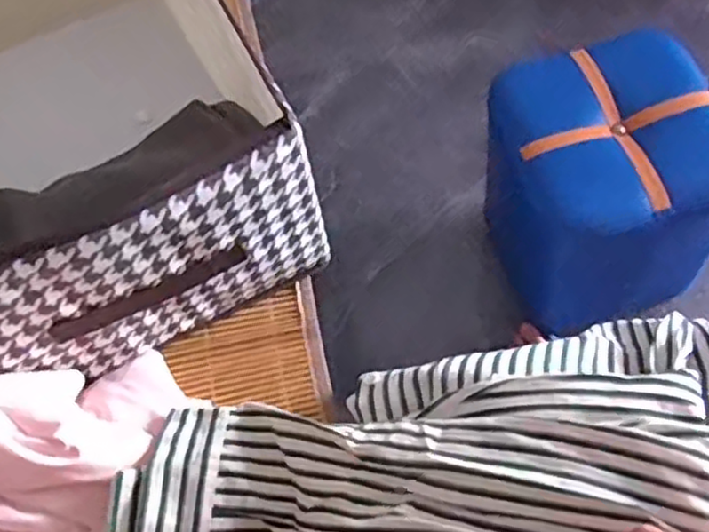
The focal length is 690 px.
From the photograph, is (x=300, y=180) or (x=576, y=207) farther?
(x=576, y=207)

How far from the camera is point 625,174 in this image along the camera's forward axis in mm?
800

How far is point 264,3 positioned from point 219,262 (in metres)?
1.125

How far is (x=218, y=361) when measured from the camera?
615 mm

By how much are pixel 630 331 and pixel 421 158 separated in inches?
27.62

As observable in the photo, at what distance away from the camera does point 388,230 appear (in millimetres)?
1131

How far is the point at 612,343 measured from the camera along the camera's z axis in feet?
1.789

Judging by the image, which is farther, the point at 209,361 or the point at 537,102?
the point at 537,102

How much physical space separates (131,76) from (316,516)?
50.0 cm

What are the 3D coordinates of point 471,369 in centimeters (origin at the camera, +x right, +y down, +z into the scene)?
(9.0, 7.9, 51.2)

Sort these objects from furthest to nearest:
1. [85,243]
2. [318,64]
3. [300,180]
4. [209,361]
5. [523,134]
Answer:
[318,64] > [523,134] > [209,361] > [300,180] > [85,243]

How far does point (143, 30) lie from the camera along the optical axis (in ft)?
2.570

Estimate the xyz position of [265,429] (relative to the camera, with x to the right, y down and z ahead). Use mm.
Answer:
(-65, 124, 516)

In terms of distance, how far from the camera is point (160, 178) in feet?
1.977

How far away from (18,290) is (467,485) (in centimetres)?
31.7

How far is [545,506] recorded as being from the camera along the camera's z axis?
422mm

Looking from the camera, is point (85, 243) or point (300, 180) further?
point (300, 180)

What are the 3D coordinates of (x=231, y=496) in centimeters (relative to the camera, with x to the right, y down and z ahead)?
(-8.8, 16.8, 49.7)

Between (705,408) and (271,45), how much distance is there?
4.008ft

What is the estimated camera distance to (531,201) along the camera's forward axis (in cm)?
88.2

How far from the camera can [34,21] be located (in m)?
0.773

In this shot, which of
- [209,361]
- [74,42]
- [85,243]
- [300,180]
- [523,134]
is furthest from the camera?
[523,134]

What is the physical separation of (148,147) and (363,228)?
52.4 centimetres
